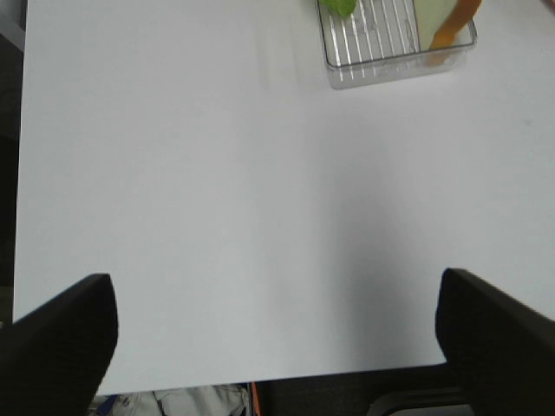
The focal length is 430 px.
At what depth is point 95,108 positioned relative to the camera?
44.5 cm

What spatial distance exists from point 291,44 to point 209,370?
322 mm

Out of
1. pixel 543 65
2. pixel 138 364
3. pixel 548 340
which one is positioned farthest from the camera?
pixel 543 65

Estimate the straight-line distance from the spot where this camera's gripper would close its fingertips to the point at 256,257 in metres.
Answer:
0.27

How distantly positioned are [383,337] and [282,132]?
20.8 centimetres

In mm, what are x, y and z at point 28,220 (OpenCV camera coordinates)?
(-242, 31, 423)

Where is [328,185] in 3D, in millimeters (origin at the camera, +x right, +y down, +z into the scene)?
(49, -3, 402)

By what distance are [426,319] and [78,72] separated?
0.42 m

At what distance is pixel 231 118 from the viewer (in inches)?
16.84

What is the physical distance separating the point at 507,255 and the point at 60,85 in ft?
1.53

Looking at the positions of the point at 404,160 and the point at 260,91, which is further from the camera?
the point at 260,91

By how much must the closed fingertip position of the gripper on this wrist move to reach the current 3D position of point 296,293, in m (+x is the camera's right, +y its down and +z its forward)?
(0.018, 0.061, 0.261)

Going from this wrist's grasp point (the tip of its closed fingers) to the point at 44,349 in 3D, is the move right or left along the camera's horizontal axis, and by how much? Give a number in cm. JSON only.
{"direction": "left", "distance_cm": 4.6}

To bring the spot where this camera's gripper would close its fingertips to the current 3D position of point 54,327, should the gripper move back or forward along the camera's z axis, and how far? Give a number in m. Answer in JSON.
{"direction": "back", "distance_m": 0.031}

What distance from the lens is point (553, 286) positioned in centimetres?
36.2

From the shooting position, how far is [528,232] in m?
0.37

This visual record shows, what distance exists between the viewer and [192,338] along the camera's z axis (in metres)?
0.38

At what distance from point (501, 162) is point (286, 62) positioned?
22.5cm

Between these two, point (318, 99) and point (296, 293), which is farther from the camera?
point (318, 99)

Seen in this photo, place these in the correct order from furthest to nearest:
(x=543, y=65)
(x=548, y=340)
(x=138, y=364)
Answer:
(x=543, y=65) > (x=138, y=364) > (x=548, y=340)

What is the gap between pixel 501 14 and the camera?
16.79 inches

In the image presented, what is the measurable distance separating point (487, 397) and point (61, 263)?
1.316 feet

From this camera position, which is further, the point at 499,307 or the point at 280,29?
the point at 280,29

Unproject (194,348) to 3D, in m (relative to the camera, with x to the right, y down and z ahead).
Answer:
(-0.072, 0.141, 0.380)

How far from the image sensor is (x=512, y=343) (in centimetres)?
8.8

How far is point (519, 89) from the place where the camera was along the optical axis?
406 mm

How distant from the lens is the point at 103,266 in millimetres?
404
